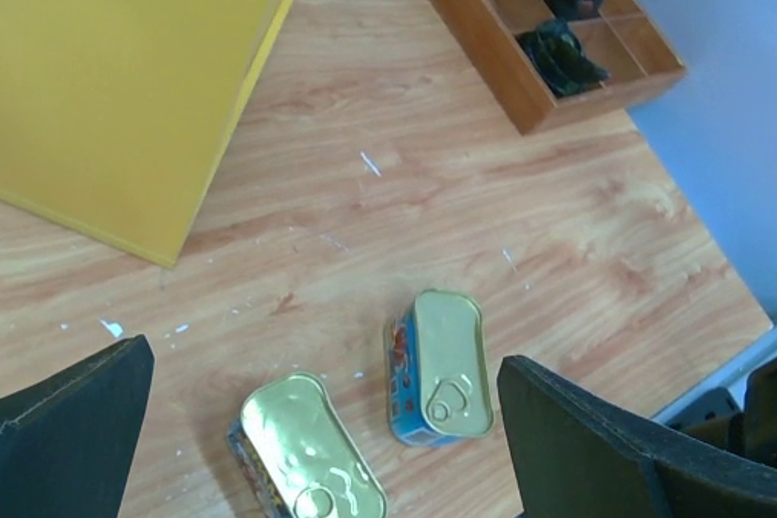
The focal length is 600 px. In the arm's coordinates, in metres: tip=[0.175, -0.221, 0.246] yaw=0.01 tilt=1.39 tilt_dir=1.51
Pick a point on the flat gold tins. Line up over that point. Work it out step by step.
Flat gold tins: pixel (314, 466)
Where the gripper would land: (175, 501)
Error right in the picture: about 0.067 m
Error up in the picture: about 0.017 m
Picture right, in the arm's axes = (cos(yaw), sin(yaw)) = (cos(0.01), sin(0.01)) = (1.000, 0.010)
Picture up, in the arm's axes = (-sin(yaw), cos(yaw)) = (-0.010, 1.000)
Move = error right * picture right + error up * picture up = 0.067 * (1.000, 0.010) + 0.017 * (-0.010, 1.000) = (0.067, 0.018) m
Target = tip + move = (0.175, -0.221) + (0.067, 0.018) = (0.242, -0.203) m
Distance to move = sqrt(0.067^2 + 0.018^2) = 0.069 m
Already lined up (within 0.02 m)? 0.069 >= 0.02, so no
